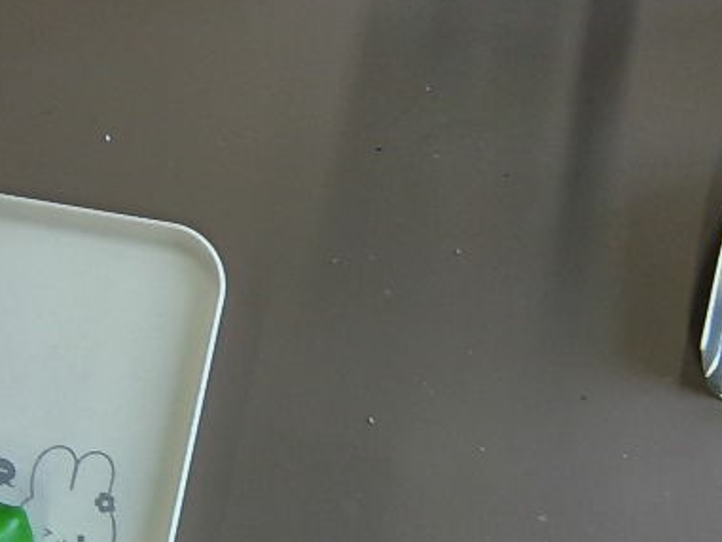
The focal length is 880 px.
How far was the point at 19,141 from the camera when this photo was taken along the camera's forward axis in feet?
1.590

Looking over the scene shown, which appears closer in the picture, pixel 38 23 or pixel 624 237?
pixel 624 237

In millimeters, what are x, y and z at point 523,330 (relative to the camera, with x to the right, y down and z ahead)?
(84, 31, 452)

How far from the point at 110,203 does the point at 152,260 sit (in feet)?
0.136

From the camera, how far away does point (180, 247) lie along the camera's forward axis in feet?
1.522

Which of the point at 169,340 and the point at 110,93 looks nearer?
the point at 169,340

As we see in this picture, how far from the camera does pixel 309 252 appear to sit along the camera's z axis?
1.525 feet

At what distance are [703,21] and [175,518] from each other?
38.6cm

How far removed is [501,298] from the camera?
17.96 inches

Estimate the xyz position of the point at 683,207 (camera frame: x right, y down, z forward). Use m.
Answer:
(0.169, -0.033, 0.465)

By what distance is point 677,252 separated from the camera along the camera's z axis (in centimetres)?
45.9

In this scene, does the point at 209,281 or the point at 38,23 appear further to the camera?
the point at 38,23

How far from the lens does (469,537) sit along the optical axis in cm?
42.9

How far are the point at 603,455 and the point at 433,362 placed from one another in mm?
95

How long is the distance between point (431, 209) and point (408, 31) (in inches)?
4.12

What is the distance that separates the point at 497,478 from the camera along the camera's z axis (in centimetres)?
43.5

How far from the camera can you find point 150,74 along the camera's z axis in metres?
0.492

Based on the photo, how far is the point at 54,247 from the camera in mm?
468

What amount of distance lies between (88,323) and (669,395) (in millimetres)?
301

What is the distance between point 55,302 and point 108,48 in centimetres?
14.9

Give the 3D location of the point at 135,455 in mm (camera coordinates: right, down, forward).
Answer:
(-115, 94, 440)
